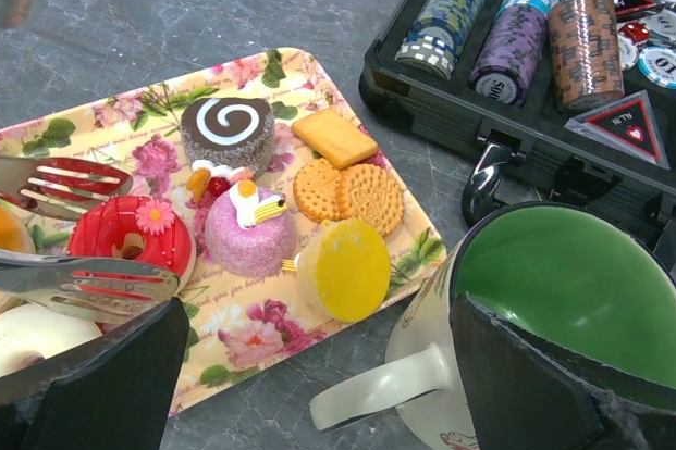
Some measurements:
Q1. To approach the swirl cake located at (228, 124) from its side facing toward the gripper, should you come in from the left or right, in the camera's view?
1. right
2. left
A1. 1

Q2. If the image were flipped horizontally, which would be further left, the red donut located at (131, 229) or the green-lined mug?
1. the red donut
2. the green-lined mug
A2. 2

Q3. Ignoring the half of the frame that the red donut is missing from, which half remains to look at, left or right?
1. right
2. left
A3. 2

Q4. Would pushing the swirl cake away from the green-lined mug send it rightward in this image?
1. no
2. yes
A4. 1

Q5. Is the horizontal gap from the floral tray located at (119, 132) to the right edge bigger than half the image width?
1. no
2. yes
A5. 2

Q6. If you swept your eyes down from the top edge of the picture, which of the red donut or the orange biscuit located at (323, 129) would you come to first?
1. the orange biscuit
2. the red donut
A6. 1

